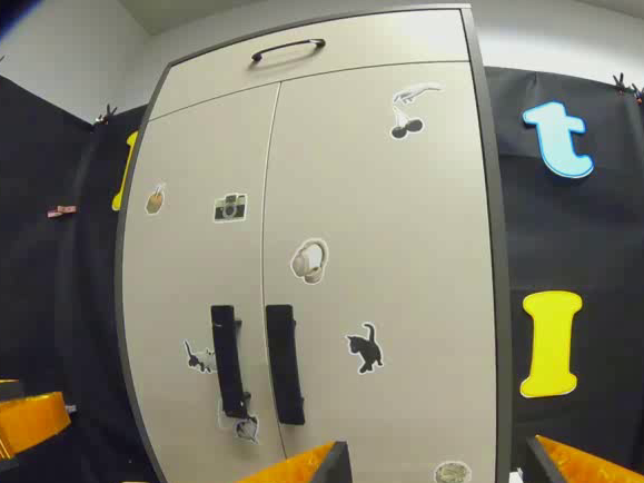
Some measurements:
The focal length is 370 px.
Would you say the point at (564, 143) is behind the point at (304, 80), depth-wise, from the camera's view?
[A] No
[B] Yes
[B] Yes
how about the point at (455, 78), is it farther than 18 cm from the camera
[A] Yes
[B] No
[A] Yes
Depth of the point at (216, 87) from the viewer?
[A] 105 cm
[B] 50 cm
[B] 50 cm
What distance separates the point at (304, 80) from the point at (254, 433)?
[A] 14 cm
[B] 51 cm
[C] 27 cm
[B] 51 cm
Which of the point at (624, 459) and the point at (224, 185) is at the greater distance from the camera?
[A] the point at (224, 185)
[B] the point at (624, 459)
[B] the point at (624, 459)
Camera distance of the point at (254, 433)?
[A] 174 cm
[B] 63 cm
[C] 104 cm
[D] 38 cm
[D] 38 cm
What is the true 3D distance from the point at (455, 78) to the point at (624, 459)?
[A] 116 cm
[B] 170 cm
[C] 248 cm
[A] 116 cm
